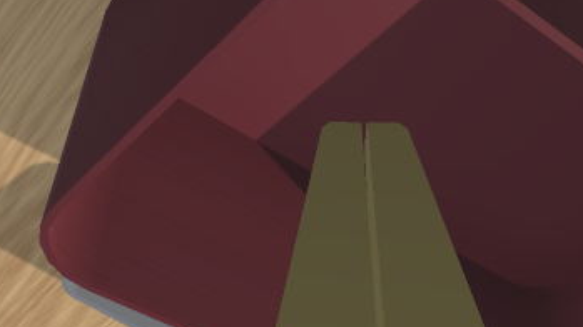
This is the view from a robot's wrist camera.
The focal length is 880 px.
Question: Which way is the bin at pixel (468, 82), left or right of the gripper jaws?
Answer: Right, no doubt.

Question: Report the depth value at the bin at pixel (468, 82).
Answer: Its depth is about 11.6 inches.

